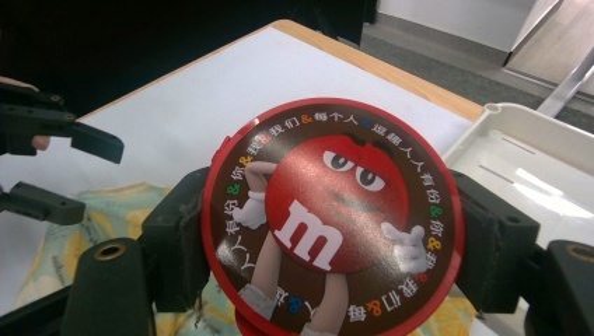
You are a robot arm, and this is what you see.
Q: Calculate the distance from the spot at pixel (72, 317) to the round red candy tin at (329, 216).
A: 52 millimeters
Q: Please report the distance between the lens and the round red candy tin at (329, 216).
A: 74 millimeters
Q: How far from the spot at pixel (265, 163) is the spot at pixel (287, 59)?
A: 435 millimeters
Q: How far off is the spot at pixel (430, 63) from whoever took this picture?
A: 1547 millimeters
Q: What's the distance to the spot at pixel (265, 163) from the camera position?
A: 80 millimeters
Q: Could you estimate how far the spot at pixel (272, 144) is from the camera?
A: 83 millimeters
